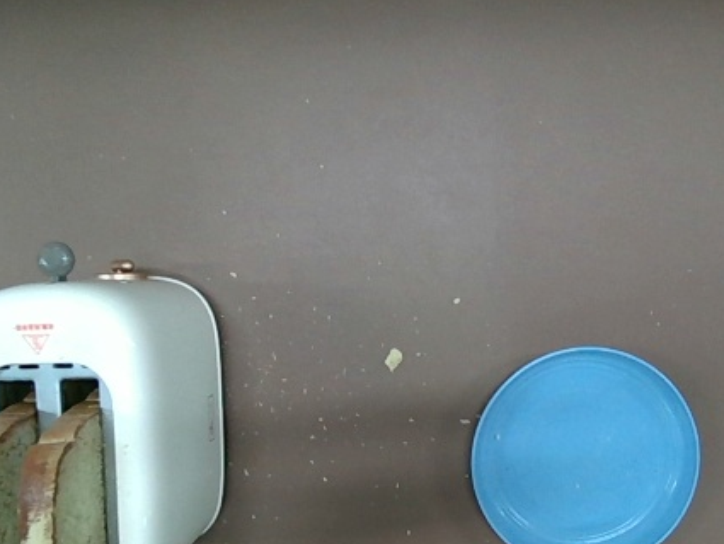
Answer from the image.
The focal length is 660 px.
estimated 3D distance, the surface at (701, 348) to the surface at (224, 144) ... 0.455 meters
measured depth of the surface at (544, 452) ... 0.560 meters
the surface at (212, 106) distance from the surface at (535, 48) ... 0.283 meters
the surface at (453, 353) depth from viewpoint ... 0.574 meters
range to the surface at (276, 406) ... 0.586 meters
